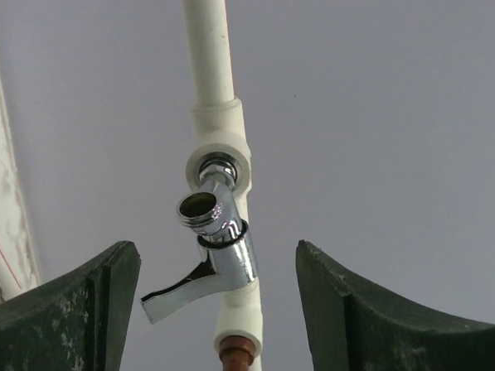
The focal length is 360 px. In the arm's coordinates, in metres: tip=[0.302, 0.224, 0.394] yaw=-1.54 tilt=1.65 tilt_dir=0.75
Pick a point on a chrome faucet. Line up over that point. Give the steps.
Chrome faucet: at (207, 211)
Where the gripper would land: left of the picture
Error right in the picture: about -0.014 m (measured in the arm's xy plane; from this camera angle, the point appears right of the landing spot)
Error up in the picture: about 0.000 m
Picture right, in the arm's axes = (cos(yaw), sin(yaw)) = (cos(-1.54), sin(-1.54)) = (0.031, -1.000)
Picture up, in the arm's axes = (-sin(yaw), cos(yaw)) = (1.000, 0.031)
Move = error right * picture right + error up * picture up = -0.014 * (0.031, -1.000) + 0.000 * (1.000, 0.031) = (0.000, 0.014) m
Target = tip + move = (0.302, 0.224) + (0.000, 0.014) = (0.302, 0.238) m
Distance to move = sqrt(0.000^2 + 0.014^2) = 0.014 m
Already lined up (within 0.02 m)? 0.014 < 0.02, so yes
